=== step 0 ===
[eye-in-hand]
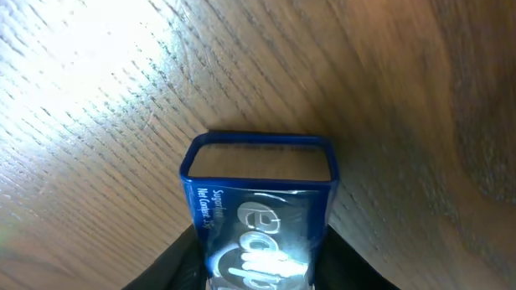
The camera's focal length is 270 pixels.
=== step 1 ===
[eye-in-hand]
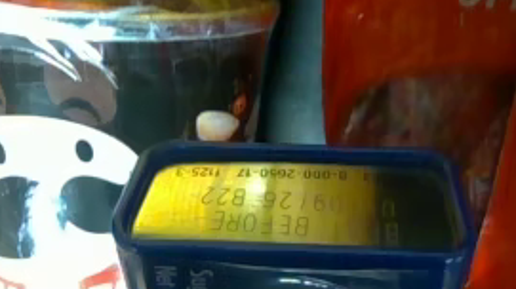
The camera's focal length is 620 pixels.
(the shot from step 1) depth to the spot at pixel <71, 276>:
4.7 inches
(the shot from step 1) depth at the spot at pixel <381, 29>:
4.8 inches
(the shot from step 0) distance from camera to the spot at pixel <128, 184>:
4.0 inches
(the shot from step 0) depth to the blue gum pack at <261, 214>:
2.7 inches
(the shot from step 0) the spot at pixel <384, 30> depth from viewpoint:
2.4 inches
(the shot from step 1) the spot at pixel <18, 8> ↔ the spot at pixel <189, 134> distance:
1.4 inches
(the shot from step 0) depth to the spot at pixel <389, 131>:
3.0 inches
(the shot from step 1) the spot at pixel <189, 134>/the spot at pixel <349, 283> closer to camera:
the spot at pixel <349, 283>
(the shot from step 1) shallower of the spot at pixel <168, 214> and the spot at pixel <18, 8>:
the spot at pixel <168, 214>
